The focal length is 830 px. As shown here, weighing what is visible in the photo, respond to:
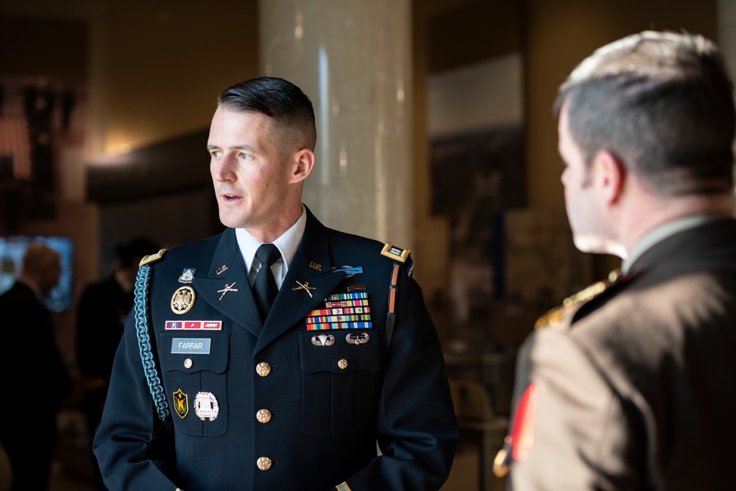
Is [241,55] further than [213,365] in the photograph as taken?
Yes

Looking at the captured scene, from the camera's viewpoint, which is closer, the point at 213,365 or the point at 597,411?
the point at 597,411

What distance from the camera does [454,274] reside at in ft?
32.6

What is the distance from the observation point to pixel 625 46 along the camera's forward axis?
3.88 feet

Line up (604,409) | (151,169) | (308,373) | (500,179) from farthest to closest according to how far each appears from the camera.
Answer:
(500,179)
(151,169)
(308,373)
(604,409)

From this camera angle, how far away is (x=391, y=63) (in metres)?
3.98

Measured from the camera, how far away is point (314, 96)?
3.89 meters

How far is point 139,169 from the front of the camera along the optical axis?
8039mm

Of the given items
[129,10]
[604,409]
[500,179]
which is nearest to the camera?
[604,409]

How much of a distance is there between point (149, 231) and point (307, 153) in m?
6.15

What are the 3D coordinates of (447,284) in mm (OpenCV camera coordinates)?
(957, 472, 10055)

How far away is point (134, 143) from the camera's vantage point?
11070 millimetres

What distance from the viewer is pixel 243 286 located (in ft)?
6.66

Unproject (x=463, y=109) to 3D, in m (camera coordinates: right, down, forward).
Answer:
(1.11, -1.59, 9.72)

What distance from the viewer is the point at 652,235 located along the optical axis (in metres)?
1.14

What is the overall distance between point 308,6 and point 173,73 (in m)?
6.97

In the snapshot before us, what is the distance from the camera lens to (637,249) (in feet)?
3.80

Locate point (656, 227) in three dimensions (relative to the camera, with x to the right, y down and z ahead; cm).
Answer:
(39, -3, 114)

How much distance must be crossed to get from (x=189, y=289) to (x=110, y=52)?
10.3m

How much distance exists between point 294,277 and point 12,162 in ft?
36.6

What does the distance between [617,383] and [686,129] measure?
351 millimetres

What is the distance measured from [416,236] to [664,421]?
952 cm

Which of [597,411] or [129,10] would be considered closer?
[597,411]
